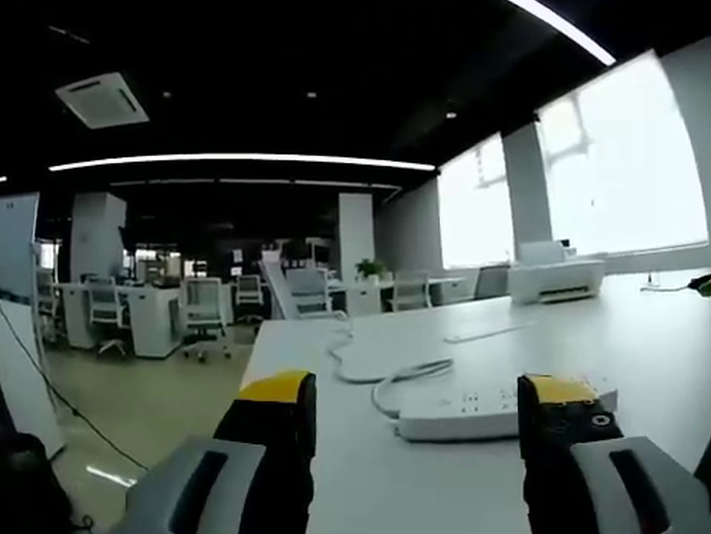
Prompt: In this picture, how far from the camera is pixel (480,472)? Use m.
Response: Approx. 0.194 meters

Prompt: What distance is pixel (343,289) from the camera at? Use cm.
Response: Approx. 334.1 centimeters

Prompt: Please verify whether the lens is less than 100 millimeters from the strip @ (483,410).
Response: No

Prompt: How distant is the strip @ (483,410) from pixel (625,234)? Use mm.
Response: Approx. 2817 millimeters

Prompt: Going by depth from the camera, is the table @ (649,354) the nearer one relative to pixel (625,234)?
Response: Yes

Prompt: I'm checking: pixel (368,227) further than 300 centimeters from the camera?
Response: Yes

